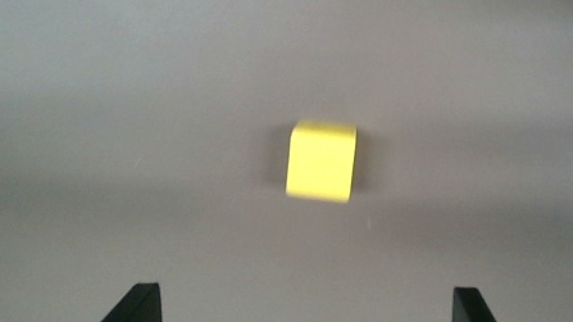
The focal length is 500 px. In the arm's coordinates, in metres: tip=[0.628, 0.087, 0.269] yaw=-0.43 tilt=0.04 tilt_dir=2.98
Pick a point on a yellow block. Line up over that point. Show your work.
Yellow block: at (322, 162)
Where the gripper would land: (339, 160)
Error right in the image: about -0.013 m
Error up in the image: about -0.002 m
Image right, in the arm's axes = (cos(yaw), sin(yaw)) = (cos(-0.43), sin(-0.43)) = (0.909, -0.417)
Image up, in the arm's axes = (-sin(yaw), cos(yaw)) = (0.417, 0.909)
Move = error right * image right + error up * image up = -0.013 * (0.909, -0.417) + (-0.002) * (0.417, 0.909) = (-0.013, 0.004) m
Goal = tip + move = (0.628, 0.087) + (-0.013, 0.004) = (0.615, 0.091) m
Length of the move = sqrt((-0.013)^2 + 0.004^2) = 0.014 m
Lined up to begin with (within 0.02 m)? 0.014 < 0.02, so yes
